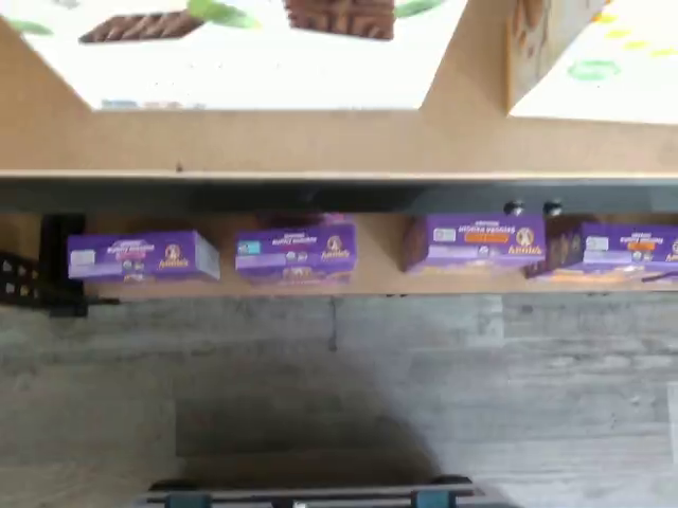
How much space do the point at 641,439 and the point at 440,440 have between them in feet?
1.022

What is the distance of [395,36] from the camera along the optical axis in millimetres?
214

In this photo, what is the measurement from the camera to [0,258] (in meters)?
0.707

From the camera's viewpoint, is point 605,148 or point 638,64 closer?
point 638,64

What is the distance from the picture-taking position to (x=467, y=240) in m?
0.734

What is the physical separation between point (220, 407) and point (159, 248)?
0.351 meters

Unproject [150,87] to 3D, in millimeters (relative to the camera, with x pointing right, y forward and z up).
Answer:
(-78, 253, 70)

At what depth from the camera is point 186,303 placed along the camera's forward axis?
3.275ft

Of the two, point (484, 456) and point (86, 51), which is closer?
point (86, 51)

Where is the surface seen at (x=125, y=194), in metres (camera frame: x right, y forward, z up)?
(-0.106, 0.306, 0.034)

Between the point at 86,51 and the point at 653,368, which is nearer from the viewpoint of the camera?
the point at 86,51

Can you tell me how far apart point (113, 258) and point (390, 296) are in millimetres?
440

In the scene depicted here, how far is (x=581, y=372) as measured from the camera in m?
1.001

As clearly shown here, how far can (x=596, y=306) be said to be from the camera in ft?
3.329

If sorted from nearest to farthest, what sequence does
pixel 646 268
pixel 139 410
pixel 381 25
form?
pixel 381 25 < pixel 646 268 < pixel 139 410

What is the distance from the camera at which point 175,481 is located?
86.9 cm

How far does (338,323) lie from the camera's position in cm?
99.9

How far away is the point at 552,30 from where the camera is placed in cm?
23.4

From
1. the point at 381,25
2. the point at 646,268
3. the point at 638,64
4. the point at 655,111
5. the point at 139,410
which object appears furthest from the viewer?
the point at 139,410

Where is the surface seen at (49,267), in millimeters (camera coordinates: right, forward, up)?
(-392, 843, -2)

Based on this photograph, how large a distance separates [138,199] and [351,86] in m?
0.126

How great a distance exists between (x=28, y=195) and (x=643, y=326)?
3.116 feet

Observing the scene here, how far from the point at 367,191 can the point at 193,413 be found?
2.495 ft
